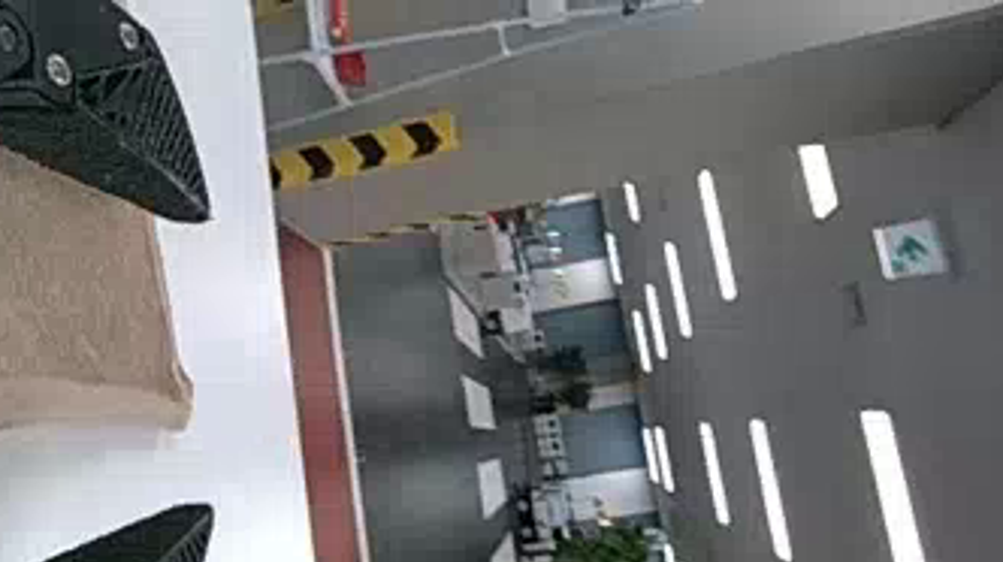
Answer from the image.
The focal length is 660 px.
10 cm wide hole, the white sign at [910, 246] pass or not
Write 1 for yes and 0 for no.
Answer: 0
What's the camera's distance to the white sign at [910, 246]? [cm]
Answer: It's 274 cm away.
